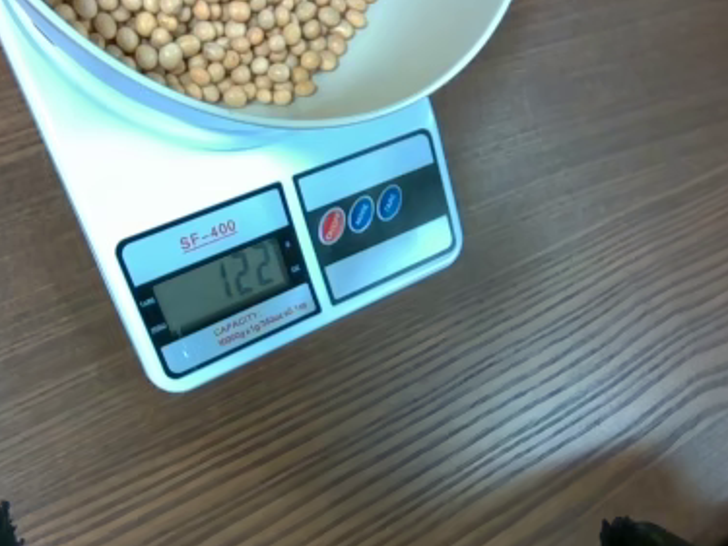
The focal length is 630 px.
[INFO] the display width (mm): 22
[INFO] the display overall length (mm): 50
